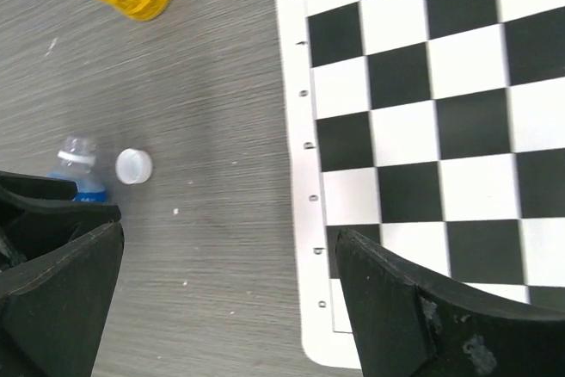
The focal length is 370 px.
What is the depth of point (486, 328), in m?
0.06
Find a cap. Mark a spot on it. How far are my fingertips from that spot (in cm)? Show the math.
Where the fingertips would meet: at (226, 237), depth ~ 14.9 cm
Cap: at (133, 166), depth ~ 32.8 cm
Ahead = object depth - fingertip depth = 32.8 - 14.9 = 17.9 cm
Right of the fingertips ~ -8.6 cm
Down from the fingertips ~ -4.2 cm
Distance = sqrt(ahead**2 + right**2 + down**2) = sqrt(17.9**2 + (-8.6)**2 + (-4.2)**2) = 20.3 cm
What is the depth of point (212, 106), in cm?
30.4
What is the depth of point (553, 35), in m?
0.20
